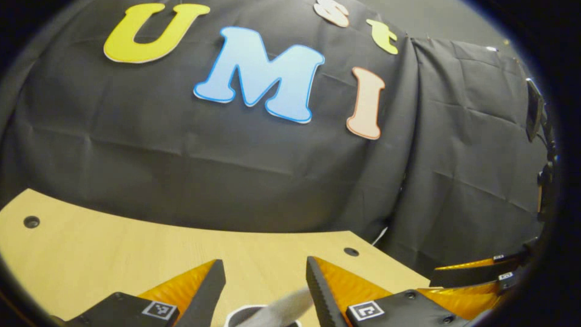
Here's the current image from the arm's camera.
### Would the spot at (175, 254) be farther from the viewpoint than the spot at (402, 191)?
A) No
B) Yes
A

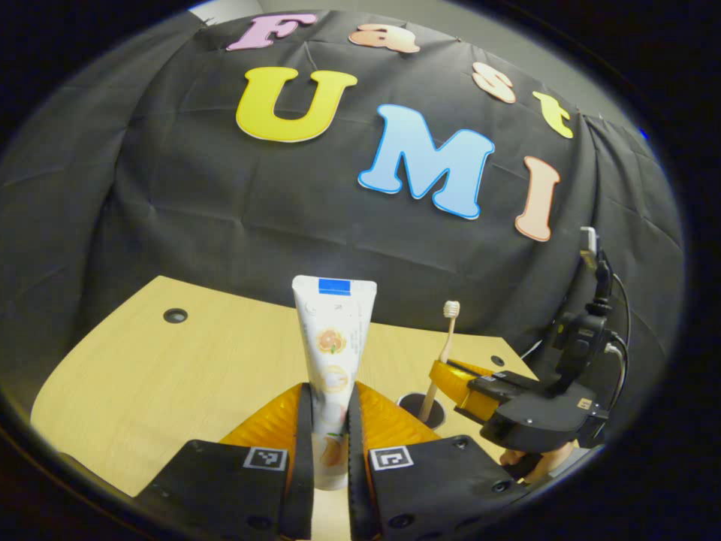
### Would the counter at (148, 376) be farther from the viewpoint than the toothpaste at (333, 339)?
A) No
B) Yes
B

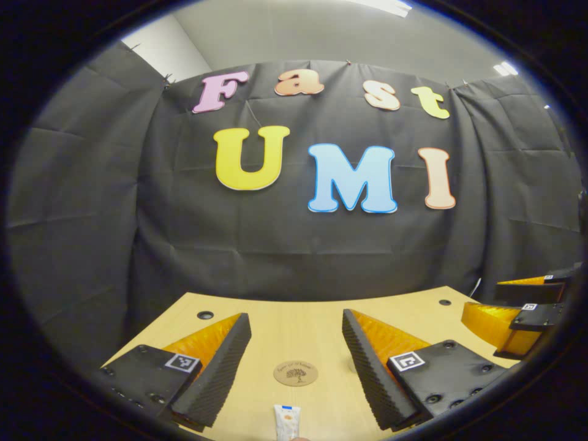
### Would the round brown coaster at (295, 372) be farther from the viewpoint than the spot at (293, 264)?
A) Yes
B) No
B

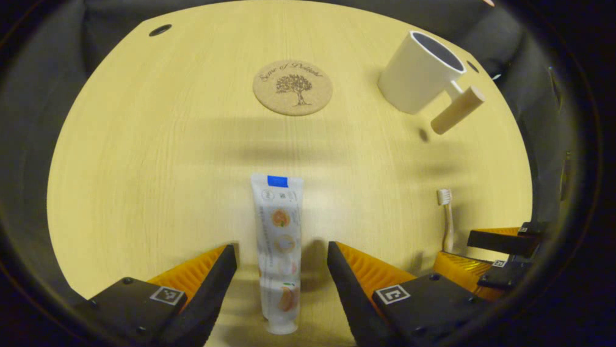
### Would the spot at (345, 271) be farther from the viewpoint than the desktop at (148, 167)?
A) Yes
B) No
B

